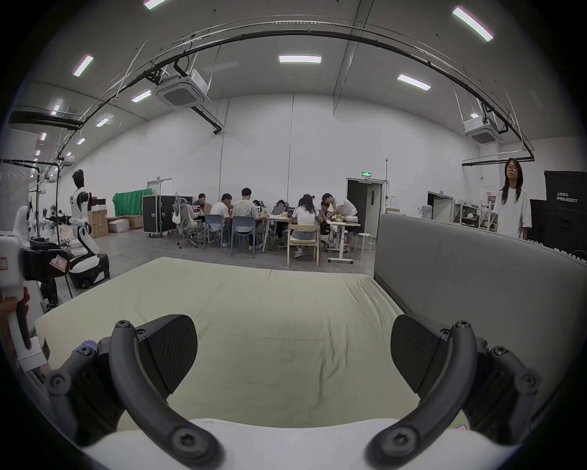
what depth is the spot at (352, 354) at

0.53 m

Estimate the distance between the camera and the spot at (261, 339).

0.61 m

how far away is the spot at (352, 354) from the spot at (218, 233)

3.94 m

From where the camera is, is the spot at (234, 96) the more distant one compared to the spot at (218, 233)?

yep

Does the gap between the lens and the spot at (183, 203) exceed 2 m?

yep

Compute the depth of the spot at (359, 211) in camera coordinates.

6.58 m

So is the spot at (256, 174) further from the camera than 3 m, would you say?

yep

